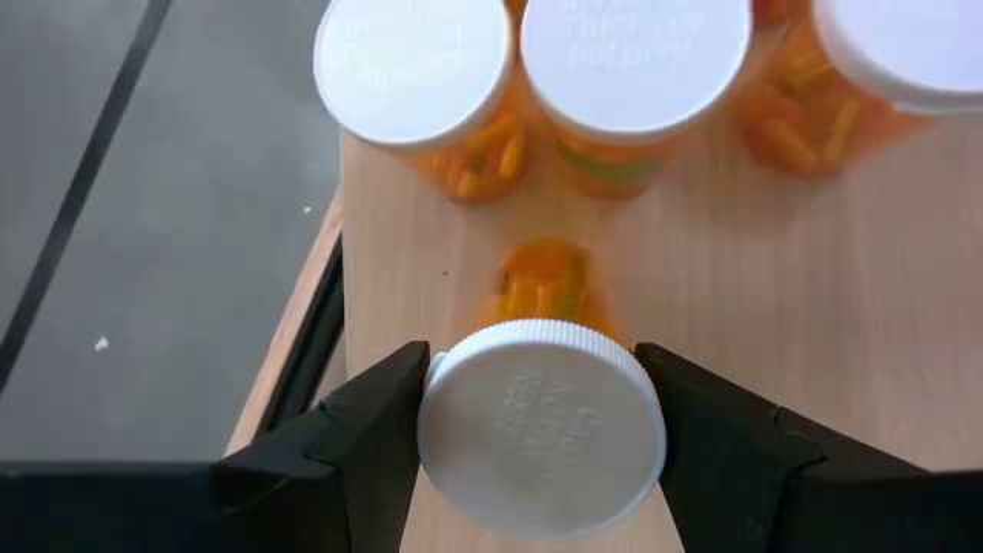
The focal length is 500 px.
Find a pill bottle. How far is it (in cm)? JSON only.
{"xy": [633, 62], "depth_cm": 9.4}
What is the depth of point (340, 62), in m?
0.106
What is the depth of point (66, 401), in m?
1.229
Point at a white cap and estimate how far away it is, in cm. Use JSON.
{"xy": [541, 437], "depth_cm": 8.7}
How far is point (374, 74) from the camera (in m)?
0.105
